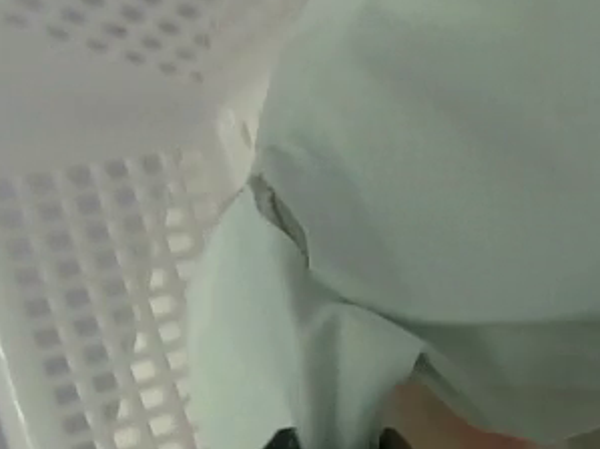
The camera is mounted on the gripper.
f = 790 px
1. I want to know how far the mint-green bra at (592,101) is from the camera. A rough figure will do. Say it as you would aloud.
seven inches
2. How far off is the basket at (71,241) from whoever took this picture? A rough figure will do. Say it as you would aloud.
eleven inches
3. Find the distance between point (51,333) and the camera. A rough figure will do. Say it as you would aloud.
ten inches
